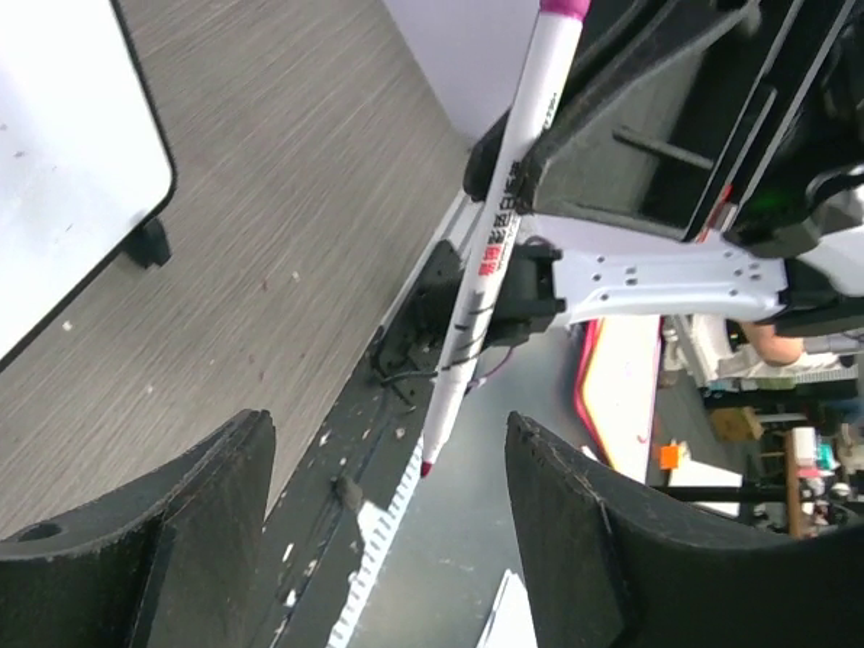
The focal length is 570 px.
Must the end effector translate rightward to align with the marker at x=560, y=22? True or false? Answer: True
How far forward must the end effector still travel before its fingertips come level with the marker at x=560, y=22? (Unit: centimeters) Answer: 5.2 cm
